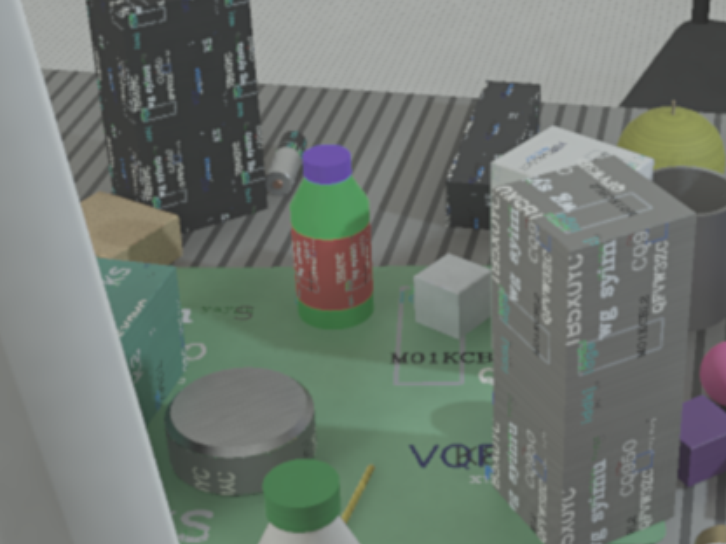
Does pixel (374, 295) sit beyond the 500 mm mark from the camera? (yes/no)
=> yes
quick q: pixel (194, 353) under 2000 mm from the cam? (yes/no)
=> yes
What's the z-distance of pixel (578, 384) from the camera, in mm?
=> In camera coordinates, pixel (578, 384) has a depth of 781 mm.
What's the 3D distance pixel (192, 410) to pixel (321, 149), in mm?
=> distance from pixel (192, 410) to pixel (321, 149) is roughly 198 mm
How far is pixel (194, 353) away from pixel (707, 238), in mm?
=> Pixel (194, 353) and pixel (707, 238) sit about 335 mm from each other.
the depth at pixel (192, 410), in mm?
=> In this image, the depth of pixel (192, 410) is roughly 913 mm.
